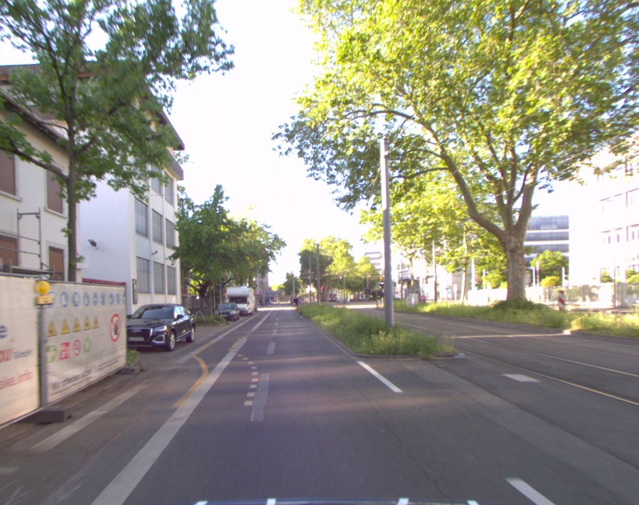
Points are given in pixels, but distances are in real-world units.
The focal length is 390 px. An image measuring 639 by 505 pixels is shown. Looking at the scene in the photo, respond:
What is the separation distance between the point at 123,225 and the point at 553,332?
21.7m

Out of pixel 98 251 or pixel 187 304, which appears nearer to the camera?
pixel 98 251

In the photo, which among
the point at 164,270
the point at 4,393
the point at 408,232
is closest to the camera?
the point at 4,393

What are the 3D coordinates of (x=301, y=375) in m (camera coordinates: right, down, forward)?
(-0.42, 2.64, 8.18)

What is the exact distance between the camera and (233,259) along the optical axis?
24910 mm

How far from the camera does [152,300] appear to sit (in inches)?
990

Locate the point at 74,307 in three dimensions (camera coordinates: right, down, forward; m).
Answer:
(-3.97, 0.86, 5.79)

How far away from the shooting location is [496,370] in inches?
345

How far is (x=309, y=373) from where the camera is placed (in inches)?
326

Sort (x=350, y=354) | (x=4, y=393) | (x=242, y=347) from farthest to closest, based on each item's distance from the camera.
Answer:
(x=242, y=347) → (x=350, y=354) → (x=4, y=393)

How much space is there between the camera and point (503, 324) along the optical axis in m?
19.2

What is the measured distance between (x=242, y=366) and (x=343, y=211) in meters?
15.4

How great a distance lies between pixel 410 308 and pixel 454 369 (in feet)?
86.4

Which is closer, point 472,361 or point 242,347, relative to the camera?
point 472,361

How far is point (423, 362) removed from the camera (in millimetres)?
9035

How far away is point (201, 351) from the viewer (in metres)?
12.4

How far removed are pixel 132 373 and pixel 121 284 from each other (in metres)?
14.7

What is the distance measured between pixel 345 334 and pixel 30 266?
38.2ft

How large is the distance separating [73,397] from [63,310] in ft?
4.65

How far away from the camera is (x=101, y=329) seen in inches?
273

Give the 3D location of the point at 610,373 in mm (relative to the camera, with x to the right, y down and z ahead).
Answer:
(5677, 2438, 8254)

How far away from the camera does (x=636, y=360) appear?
391 inches
